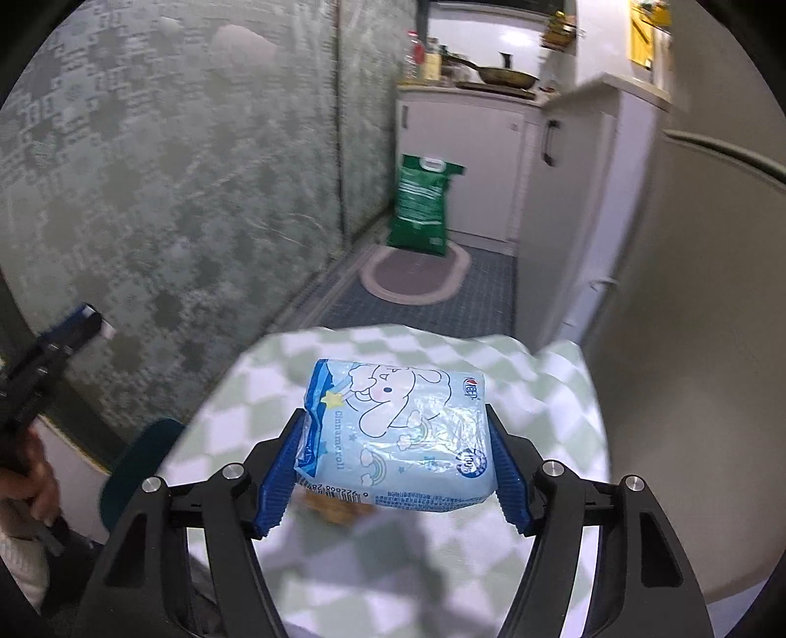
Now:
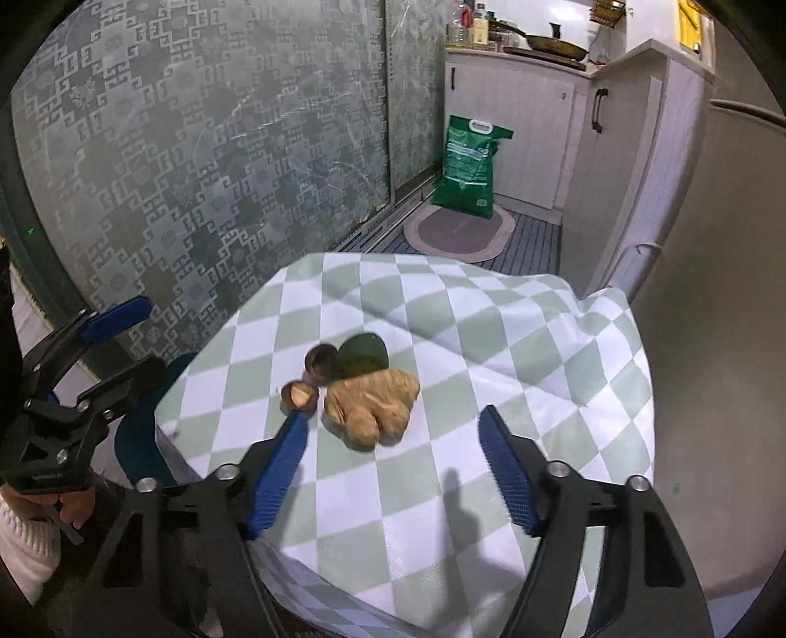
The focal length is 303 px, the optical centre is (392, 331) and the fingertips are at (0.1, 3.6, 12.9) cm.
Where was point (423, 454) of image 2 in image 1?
[394, 527]
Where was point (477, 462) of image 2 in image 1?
[444, 529]
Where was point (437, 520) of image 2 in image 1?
[412, 582]
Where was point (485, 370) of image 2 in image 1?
[443, 445]
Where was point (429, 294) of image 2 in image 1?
[385, 374]
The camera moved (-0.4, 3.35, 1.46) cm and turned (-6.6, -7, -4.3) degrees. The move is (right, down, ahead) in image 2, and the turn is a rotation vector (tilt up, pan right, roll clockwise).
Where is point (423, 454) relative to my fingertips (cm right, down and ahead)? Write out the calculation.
In image 1: (394, 527)
Lens distortion: too large to triangulate
Depth ≈ 14.1 cm
Right of the camera ≈ 1.5 cm
Down from the camera ≈ 6.1 cm
From the fingertips = (right, down, depth) − fingertips = (1.5, 6.1, 14.1) − (0.1, 3.6, 12.9) = (1.4, 2.5, 1.2) cm
Between the fingers? no
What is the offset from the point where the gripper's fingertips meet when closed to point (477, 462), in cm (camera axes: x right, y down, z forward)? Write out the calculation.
In image 1: (444, 529)
Lens distortion: too large to triangulate
Depth ≈ 13.6 cm
Right of the camera ≈ 4.2 cm
Down from the camera ≈ 6.5 cm
From the fingertips = (right, down, depth) − fingertips = (4.2, 6.5, 13.6) − (0.1, 3.6, 12.9) = (4.1, 2.9, 0.7) cm
Between the fingers? no
